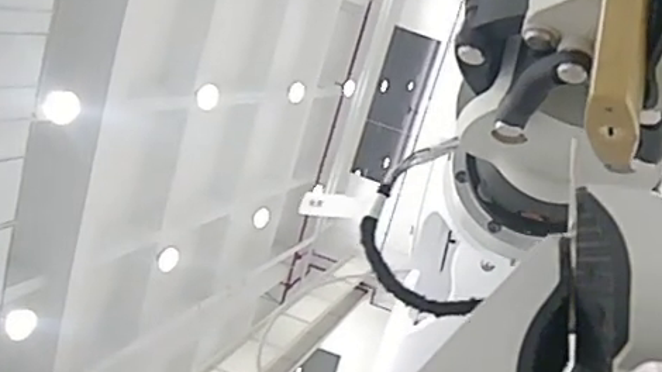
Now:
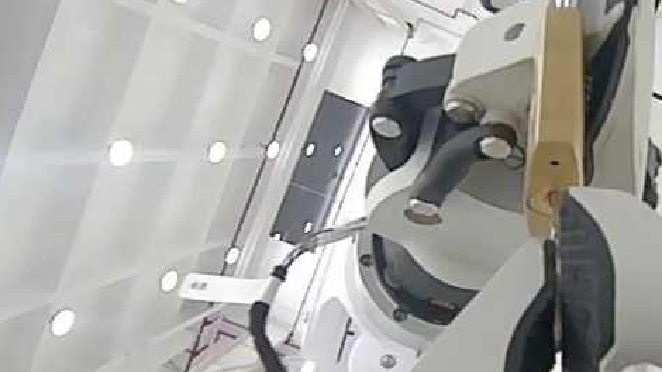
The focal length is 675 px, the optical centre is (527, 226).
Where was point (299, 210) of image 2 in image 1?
[377, 146]
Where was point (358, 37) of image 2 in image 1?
out of view
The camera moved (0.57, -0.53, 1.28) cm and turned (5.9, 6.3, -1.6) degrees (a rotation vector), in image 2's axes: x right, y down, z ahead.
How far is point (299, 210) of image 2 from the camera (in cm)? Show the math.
In image 1: (377, 146)
Lens distortion: small
Corrected for the turn = (377, 146) rotated by (-5.9, -6.3, 1.6) degrees = (300, 209)
Shift in x = 300 − 299 = 1 px, too small to triangulate
Depth by eye ≈ 664.4 cm
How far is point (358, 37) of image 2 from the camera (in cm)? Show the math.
In image 1: out of view, so can't triangulate
Depth by eye ≈ 666.7 cm
